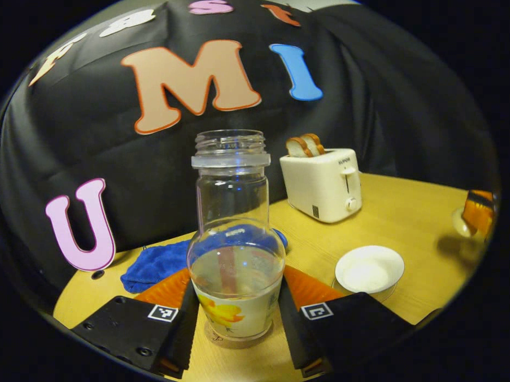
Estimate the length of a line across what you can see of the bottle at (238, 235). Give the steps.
Physical size ≈ 4.4 cm
Opposite edges: (195, 235), (277, 235)
Apparent size = 277 - 195 = 82 px
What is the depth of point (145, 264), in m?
0.287
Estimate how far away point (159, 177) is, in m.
0.425
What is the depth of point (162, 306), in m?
0.064
